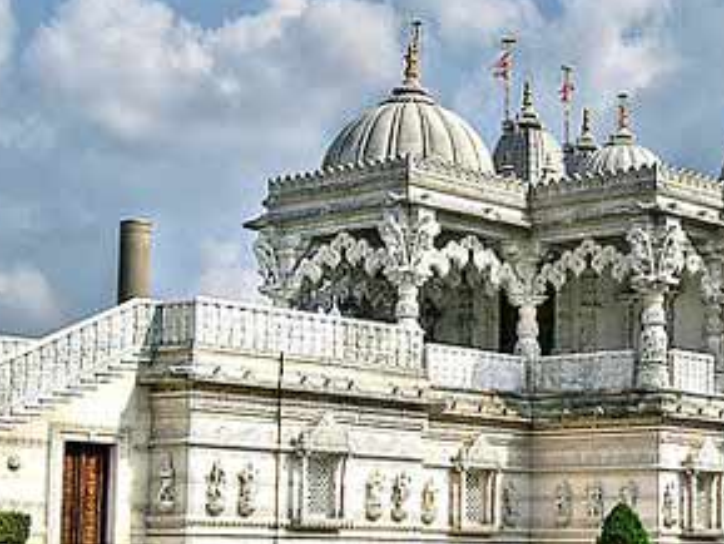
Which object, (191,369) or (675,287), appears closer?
(191,369)

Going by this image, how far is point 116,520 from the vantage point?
127 feet

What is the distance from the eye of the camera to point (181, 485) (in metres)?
39.1

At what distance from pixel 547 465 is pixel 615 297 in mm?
8372

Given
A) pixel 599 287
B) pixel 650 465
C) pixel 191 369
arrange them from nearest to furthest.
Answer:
1. pixel 191 369
2. pixel 650 465
3. pixel 599 287

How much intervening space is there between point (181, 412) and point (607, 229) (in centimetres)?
1641

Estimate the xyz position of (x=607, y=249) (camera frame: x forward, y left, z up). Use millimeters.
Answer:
(50892, -6730, 623)

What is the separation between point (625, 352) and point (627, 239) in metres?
3.66

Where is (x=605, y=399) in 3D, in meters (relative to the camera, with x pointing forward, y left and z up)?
(47.67, -6.25, -3.29)

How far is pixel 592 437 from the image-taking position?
4803 centimetres

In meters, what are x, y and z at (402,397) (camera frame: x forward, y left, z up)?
(43.76, -0.94, -2.94)

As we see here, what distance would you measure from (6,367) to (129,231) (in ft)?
45.7

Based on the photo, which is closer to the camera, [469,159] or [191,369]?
[191,369]

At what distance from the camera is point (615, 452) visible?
47.6 metres

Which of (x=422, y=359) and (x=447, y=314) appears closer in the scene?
(x=422, y=359)

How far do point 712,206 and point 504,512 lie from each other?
1075 centimetres

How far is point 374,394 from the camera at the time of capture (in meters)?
43.0

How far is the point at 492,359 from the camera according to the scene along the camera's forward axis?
49.1 metres

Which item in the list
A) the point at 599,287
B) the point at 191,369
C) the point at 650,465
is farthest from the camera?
the point at 599,287

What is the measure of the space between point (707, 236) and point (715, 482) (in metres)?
7.38

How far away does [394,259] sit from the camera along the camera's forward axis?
4916 cm

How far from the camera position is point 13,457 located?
3655cm

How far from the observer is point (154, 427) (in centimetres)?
3955
